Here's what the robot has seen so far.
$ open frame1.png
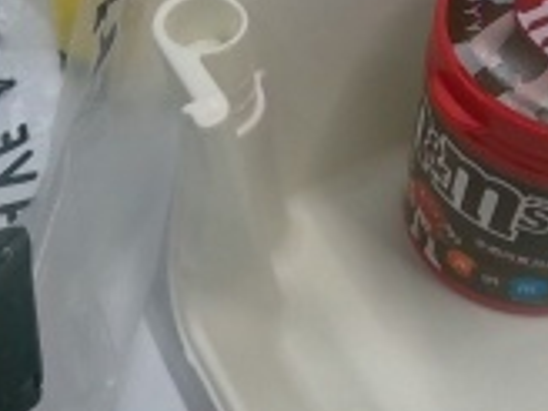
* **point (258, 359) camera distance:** 18.0 cm
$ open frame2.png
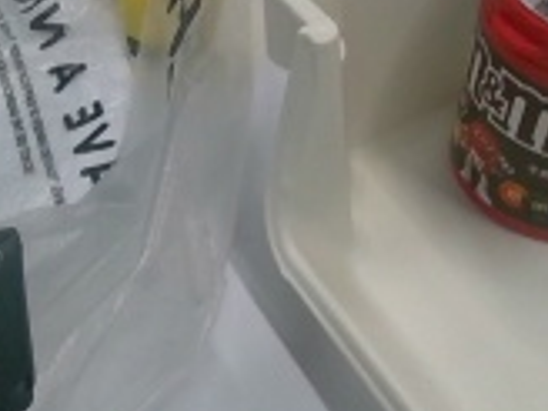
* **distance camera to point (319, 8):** 16.1 cm
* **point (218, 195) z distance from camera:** 19.2 cm
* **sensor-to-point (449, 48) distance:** 22.7 cm
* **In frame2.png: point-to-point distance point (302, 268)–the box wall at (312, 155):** 2.9 cm
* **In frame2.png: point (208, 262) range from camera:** 17.4 cm
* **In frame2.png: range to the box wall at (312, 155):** 17.5 cm
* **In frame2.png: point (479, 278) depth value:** 20.8 cm
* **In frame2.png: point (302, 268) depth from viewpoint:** 18.3 cm
